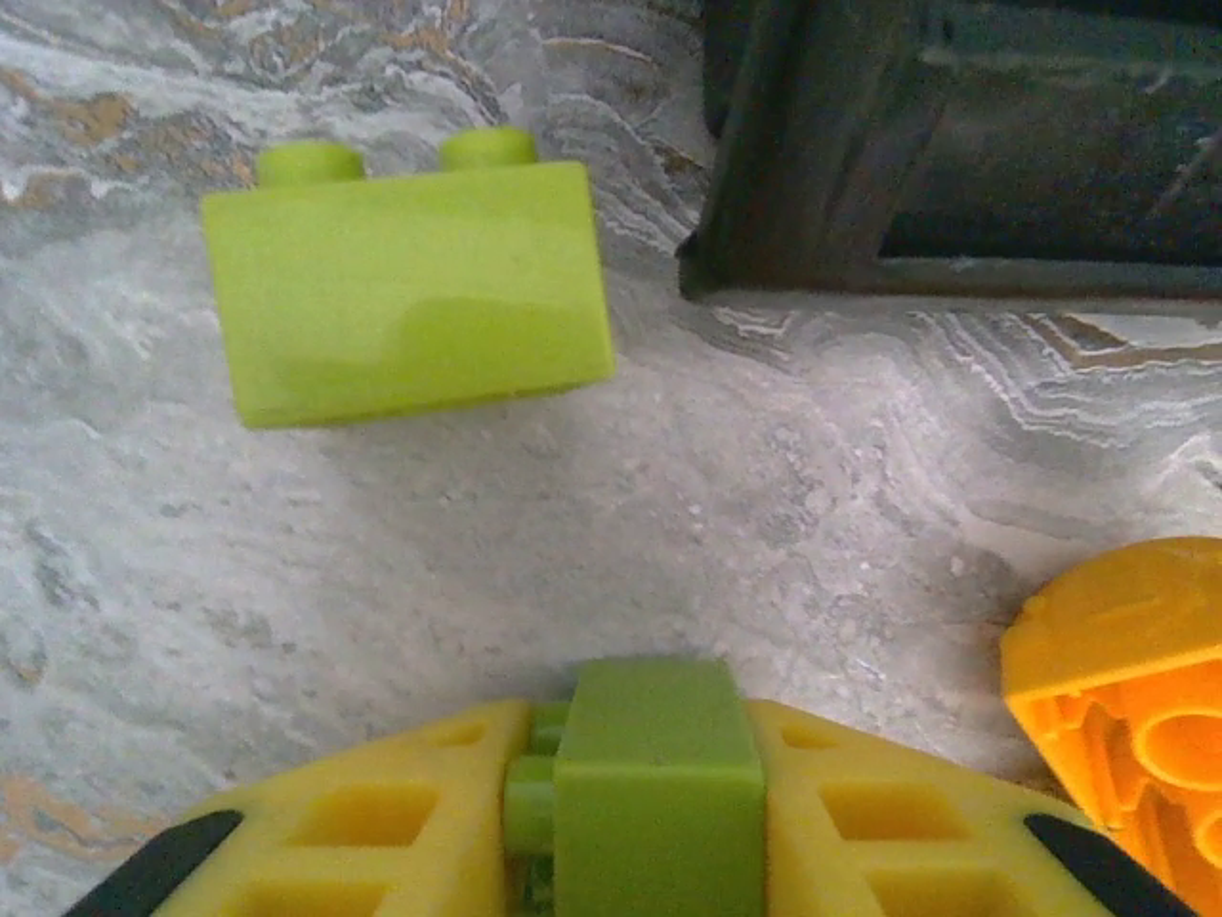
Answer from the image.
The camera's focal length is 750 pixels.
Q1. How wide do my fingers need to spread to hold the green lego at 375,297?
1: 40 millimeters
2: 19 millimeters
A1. 2

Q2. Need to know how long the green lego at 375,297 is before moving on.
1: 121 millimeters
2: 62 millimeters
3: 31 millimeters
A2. 3

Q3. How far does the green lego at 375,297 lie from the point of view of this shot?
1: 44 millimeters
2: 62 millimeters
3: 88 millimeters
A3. 2

